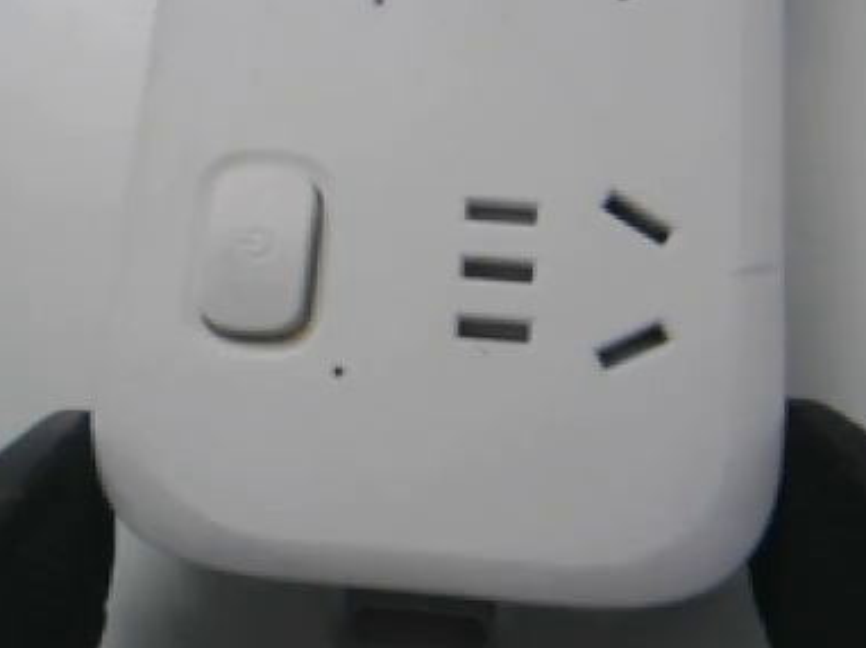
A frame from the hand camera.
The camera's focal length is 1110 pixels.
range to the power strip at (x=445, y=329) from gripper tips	2.7 cm
